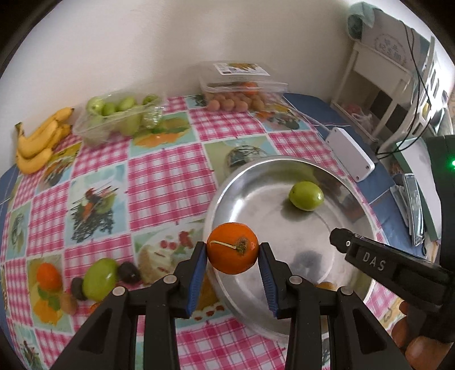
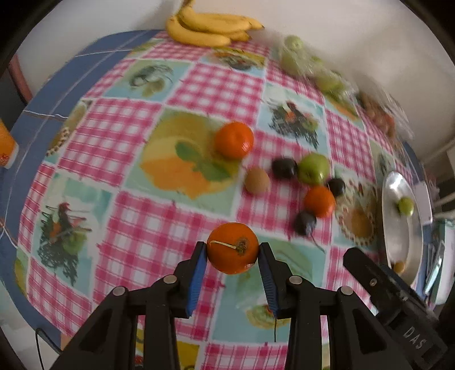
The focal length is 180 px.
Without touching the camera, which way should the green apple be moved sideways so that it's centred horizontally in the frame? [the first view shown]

right

